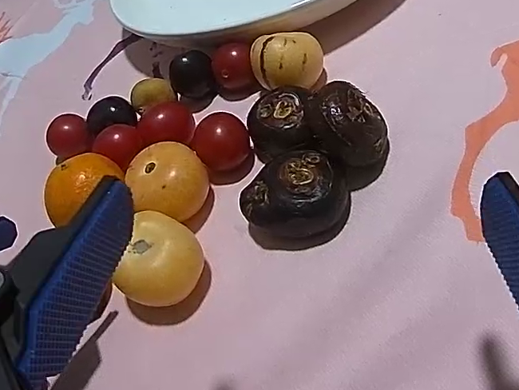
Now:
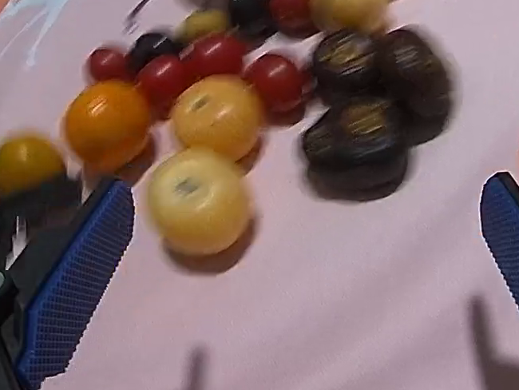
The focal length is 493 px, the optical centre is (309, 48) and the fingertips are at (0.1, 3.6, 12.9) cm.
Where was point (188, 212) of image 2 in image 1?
[144, 269]
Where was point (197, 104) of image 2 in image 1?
[149, 167]
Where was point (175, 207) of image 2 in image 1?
[131, 266]
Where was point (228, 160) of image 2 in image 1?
[177, 220]
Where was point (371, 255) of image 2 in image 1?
[316, 297]
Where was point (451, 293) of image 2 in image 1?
[396, 327]
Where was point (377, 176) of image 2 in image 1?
[314, 225]
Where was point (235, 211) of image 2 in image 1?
[190, 264]
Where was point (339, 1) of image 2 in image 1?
[274, 60]
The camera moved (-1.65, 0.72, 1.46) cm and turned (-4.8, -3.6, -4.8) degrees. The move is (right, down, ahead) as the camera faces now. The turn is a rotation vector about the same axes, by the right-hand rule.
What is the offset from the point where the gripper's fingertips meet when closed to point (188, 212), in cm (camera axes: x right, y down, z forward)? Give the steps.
In image 1: (144, 269)
Lens distortion: too large to triangulate
Depth ≈ 17.2 cm
Right of the camera ≈ -4.5 cm
Down from the camera ≈ 6.1 cm
Offset = (right, down, depth) − fingertips = (-4.5, 6.1, 17.2) − (0.1, 3.6, 12.9) = (-4.6, 2.5, 4.3) cm
Would the fingertips close on that exact spot? no
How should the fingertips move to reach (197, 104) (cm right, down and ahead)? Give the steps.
In image 1: (149, 167)
Lens distortion: too large to triangulate
Depth ≈ 21.4 cm
Right of the camera ≈ -5.0 cm
Down from the camera ≈ 2.5 cm
Offset = (right, down, depth) − fingertips = (-5.0, 2.5, 21.4) − (0.1, 3.6, 12.9) = (-5.1, -1.1, 8.5) cm
Would the fingertips close on that exact spot? no
